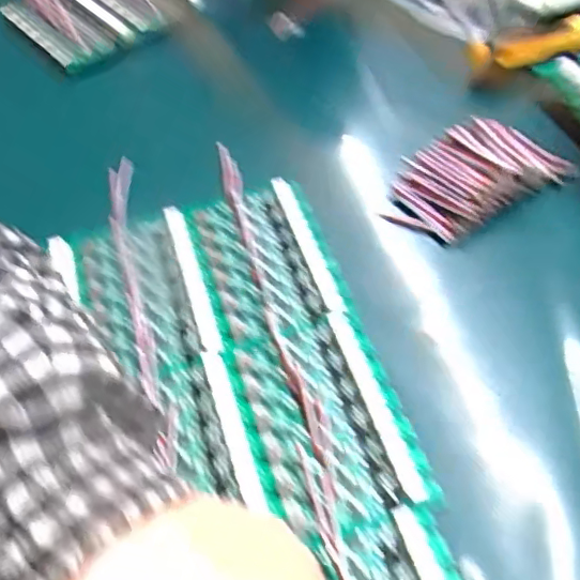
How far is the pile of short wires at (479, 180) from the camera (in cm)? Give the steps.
Edge pixels: (387, 221), (533, 140)
True span ~ 9.4 cm
Span in pixels = sqrt((533 - 387)**2 + (221 - 140)**2) = 167 px
Focal length ~ 600 px
Distance from the camera = focal length * true span / span in pixels = 600 * 9.4 / 167 = 33.8 cm
